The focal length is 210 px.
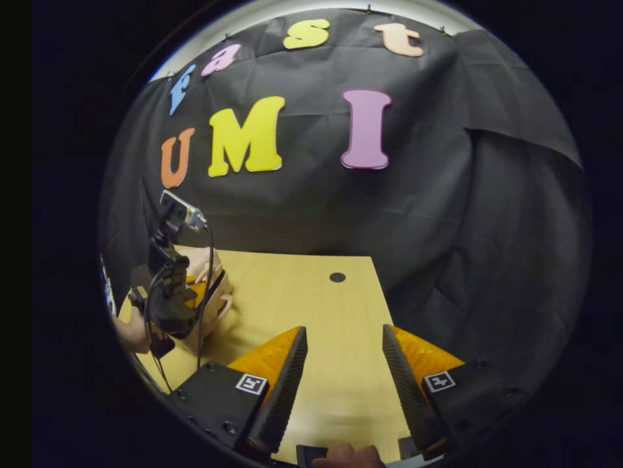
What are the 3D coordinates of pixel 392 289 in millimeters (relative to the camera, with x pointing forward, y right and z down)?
(912, 378, 289)

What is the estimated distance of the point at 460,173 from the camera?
670 mm

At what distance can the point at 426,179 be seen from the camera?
712 millimetres

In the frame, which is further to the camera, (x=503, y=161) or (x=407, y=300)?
(x=407, y=300)

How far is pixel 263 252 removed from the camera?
3.030ft

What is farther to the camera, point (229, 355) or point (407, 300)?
point (407, 300)

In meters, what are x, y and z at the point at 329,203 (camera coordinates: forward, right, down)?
(0.797, 0.066, -0.134)

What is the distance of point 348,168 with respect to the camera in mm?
735

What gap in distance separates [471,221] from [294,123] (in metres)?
0.815

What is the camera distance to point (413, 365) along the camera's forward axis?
0.081 metres

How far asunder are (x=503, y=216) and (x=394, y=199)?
1.407ft

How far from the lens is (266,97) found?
66.1 centimetres

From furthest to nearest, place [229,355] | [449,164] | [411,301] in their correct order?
[411,301]
[449,164]
[229,355]

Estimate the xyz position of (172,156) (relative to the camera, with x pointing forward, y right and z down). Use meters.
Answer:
(0.785, -0.665, -0.428)

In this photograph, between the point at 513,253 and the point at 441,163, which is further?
the point at 441,163

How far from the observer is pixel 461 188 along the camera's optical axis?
698 millimetres

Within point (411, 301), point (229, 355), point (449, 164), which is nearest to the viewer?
point (229, 355)

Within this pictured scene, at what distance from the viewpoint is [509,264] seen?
489mm

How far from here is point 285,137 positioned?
72.0cm

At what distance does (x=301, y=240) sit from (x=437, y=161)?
65.4 centimetres

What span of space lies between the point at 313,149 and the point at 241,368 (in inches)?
30.31

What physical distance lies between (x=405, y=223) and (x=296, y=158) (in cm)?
50.3

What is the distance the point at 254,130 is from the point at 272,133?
0.077 metres
